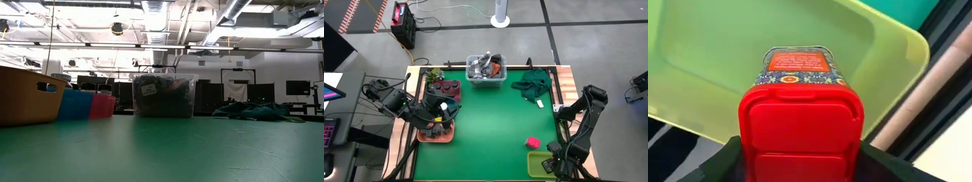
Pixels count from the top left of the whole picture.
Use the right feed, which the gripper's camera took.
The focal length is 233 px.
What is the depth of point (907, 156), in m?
0.237
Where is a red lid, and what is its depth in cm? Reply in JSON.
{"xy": [800, 156], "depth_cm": 9.0}
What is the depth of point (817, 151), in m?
0.089
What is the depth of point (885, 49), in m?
0.186
